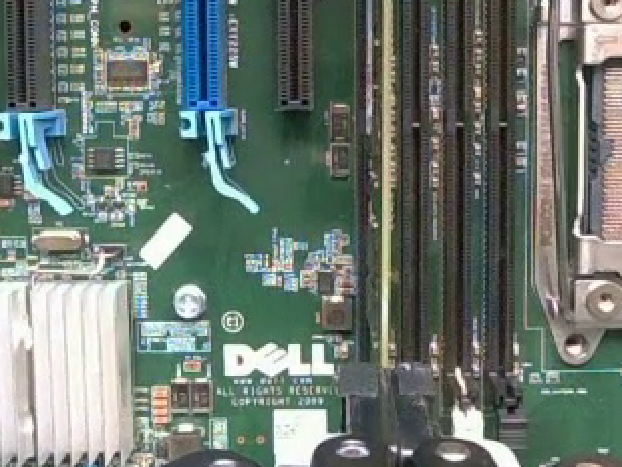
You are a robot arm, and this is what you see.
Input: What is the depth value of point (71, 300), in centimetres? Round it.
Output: 19 cm
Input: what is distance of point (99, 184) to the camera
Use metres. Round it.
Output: 0.19 m
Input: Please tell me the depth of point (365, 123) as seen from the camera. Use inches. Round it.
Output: 7 in
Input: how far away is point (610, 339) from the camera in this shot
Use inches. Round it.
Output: 8 in
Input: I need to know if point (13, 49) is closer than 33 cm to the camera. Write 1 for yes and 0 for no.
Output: 1
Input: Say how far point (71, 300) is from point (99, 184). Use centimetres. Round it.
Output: 3 cm
